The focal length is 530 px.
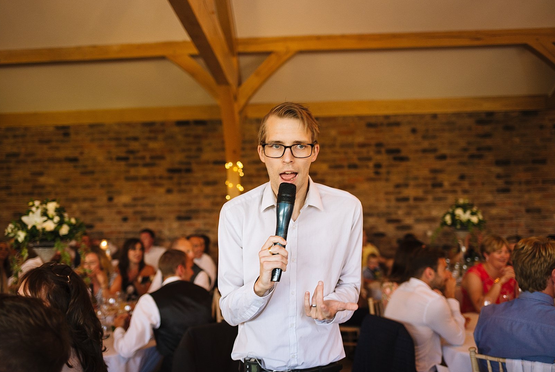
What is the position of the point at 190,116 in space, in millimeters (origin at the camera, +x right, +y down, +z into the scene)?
(-1344, -1076, 8115)

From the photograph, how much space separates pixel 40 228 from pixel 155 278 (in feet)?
4.48

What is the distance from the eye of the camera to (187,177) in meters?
8.09

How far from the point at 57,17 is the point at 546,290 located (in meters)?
6.10

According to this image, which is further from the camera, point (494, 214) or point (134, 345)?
point (494, 214)

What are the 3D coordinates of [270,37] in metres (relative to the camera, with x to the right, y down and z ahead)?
(-0.09, -1.89, 6.77)

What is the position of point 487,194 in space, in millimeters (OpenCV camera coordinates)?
(3117, 123, 7902)

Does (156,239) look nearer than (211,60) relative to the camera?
No

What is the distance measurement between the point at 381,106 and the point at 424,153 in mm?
955

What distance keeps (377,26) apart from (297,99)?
1.69 m

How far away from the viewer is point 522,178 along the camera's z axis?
25.9ft

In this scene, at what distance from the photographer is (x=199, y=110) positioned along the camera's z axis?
8.10 metres

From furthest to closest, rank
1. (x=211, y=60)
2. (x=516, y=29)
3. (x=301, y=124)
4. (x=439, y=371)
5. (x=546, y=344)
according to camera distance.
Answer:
(x=516, y=29), (x=211, y=60), (x=439, y=371), (x=546, y=344), (x=301, y=124)

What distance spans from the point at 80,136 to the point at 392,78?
4798 mm

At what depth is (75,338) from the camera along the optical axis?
183cm

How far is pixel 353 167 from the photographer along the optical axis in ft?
26.3

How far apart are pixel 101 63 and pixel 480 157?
5592mm

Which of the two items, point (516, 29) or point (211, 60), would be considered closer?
point (211, 60)

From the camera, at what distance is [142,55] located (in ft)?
22.1

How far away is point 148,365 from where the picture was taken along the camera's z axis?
140 inches

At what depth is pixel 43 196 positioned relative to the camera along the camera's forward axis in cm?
817

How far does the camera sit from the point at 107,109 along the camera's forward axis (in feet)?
26.7

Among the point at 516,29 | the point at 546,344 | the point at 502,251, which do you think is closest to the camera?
the point at 546,344
